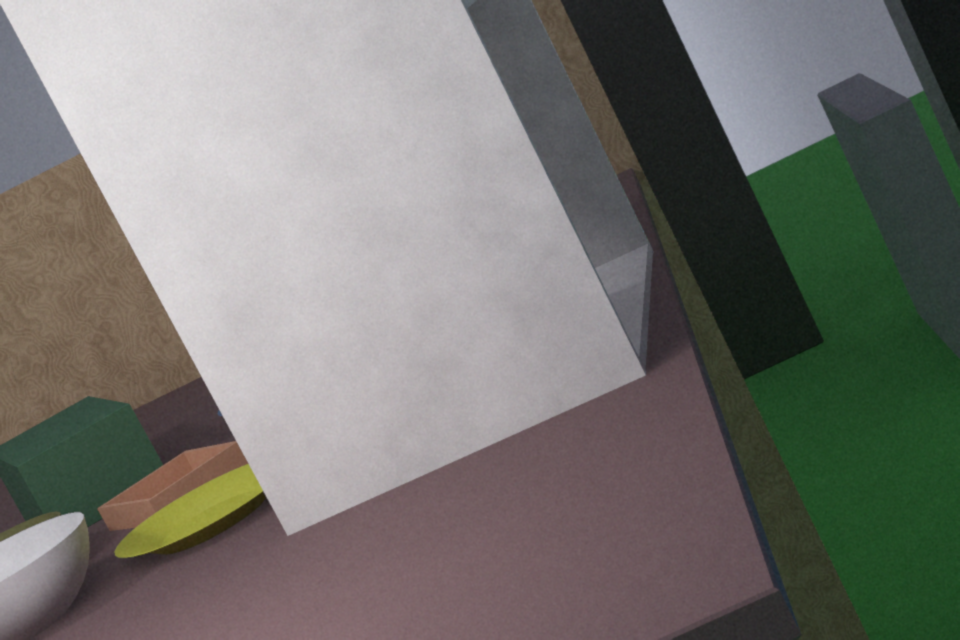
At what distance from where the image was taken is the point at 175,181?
1.444 metres

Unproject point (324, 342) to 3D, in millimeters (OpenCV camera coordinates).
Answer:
(-119, 17, 1464)

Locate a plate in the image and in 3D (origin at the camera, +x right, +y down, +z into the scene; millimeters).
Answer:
[196, 515], at (-254, 175, 1717)

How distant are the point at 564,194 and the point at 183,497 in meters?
0.467

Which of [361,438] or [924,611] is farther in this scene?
[924,611]

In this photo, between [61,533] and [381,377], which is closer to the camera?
[381,377]

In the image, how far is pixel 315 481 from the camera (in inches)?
58.74

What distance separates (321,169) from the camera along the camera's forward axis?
56.33 inches

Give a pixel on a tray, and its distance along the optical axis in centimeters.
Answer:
(139,511), 179.3 centimeters

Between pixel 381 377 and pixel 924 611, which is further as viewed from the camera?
pixel 924 611

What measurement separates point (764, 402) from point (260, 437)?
8.107 feet

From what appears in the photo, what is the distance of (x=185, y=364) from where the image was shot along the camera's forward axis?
2.529m

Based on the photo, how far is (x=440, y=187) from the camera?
1.425 m

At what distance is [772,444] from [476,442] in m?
1.128

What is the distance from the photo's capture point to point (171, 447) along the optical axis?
7.000 feet

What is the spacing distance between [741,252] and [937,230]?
0.711 metres

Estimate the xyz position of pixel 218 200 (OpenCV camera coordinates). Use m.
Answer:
(-0.197, -0.090, 1.445)

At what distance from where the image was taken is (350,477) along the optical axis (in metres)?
1.488

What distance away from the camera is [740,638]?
3.111 feet
